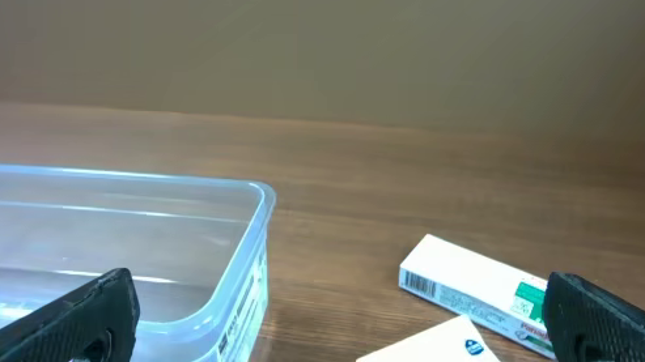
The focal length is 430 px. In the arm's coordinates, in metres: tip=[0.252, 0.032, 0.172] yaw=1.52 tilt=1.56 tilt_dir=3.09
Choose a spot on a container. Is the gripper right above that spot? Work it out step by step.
Container: pixel (43, 226)
Spot straight below the gripper: below the picture
Gap right in the picture ≈ -0.242 m
Gap up in the picture ≈ 0.195 m
Picture right, in the arm's axes = (cos(yaw), sin(yaw)) = (cos(1.52), sin(1.52)) = (0.051, 0.999)
Picture up, in the arm's axes = (-sin(yaw), cos(yaw)) = (-0.999, 0.051)
Move = gap right × picture right + gap up × picture up = -0.242 × (0.051, 0.999) + 0.195 × (-0.999, 0.051) = (-0.207, -0.232) m
Target = tip + move = (0.252, 0.032) + (-0.207, -0.232) = (0.045, -0.200) m
Length of the move = √((-0.207)² + (-0.232)²) = 0.311 m
Lined up (within 0.02 m)? 0.311 ≥ 0.02, so no
